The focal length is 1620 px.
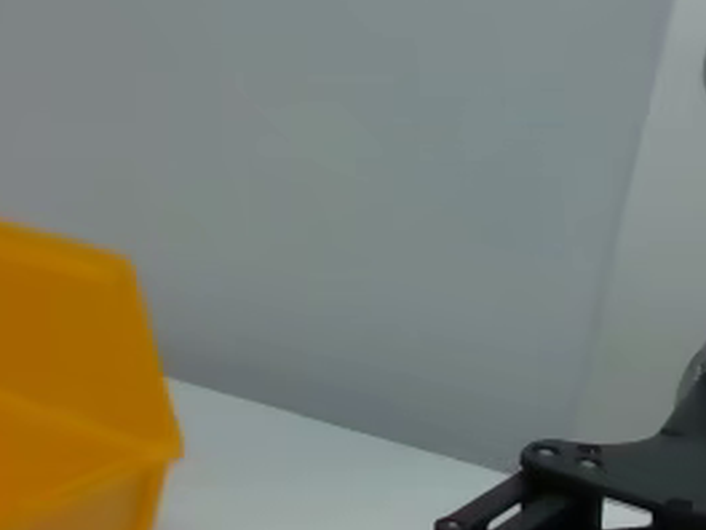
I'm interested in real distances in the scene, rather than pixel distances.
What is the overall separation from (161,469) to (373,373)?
1.324ft

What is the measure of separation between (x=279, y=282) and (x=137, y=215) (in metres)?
0.09

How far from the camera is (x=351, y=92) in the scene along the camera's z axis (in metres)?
0.93

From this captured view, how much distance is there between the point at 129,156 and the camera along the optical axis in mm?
945

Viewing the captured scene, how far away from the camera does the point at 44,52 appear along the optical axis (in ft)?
3.08

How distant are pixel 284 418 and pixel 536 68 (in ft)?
0.80

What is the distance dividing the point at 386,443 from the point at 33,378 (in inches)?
12.40

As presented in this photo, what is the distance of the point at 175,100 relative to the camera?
0.94 m

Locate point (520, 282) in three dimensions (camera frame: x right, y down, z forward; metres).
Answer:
(0.095, 0.010, 0.941)

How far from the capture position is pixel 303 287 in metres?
0.95

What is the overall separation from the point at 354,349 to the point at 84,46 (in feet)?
0.78

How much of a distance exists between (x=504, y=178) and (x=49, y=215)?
26.7cm

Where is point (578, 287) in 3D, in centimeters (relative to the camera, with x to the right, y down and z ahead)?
(12.7, 1.3, 94.0)

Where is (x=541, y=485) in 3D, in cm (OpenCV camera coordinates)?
(4.8, 5.6, 42.4)

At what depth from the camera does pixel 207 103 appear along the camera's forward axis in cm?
93.7

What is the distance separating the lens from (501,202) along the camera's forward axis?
935 mm

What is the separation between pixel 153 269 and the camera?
95.5 cm

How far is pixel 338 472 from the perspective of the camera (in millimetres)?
788
